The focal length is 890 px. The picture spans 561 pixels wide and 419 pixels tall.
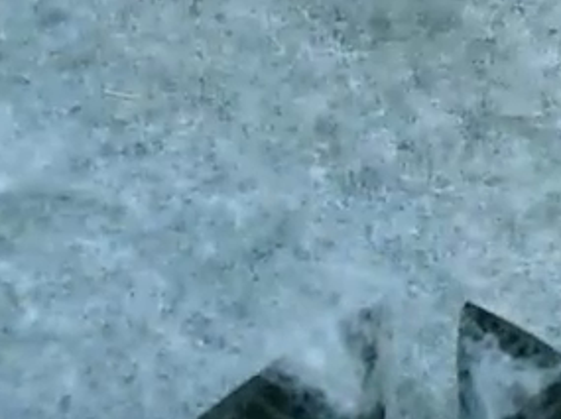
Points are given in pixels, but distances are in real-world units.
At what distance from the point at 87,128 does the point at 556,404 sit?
8.4cm

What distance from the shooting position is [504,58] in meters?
0.13

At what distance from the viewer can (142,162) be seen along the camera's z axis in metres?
0.14

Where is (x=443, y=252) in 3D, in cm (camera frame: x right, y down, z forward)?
(2.5, 0.7, 13.2)

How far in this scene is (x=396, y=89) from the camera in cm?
13.6

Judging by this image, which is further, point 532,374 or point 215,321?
point 215,321

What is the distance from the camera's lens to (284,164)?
0.454 ft

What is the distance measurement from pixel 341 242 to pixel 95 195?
0.04 m

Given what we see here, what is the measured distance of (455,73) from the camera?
134mm

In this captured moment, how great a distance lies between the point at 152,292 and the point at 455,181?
0.05 metres

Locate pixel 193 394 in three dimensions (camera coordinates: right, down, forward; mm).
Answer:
(-13, 28, 139)

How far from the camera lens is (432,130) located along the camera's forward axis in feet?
0.44

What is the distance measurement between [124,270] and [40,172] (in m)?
0.02

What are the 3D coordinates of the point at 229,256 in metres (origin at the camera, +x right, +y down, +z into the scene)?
(-0.008, 0.007, 0.139)

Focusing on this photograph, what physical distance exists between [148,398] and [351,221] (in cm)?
4.1

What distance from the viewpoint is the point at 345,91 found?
0.14 m

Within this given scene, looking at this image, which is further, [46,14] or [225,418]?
[46,14]

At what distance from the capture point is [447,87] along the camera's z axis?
5.27 inches

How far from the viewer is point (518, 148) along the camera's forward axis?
0.430 feet

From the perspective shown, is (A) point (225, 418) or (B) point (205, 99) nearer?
(A) point (225, 418)

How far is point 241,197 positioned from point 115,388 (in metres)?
0.04
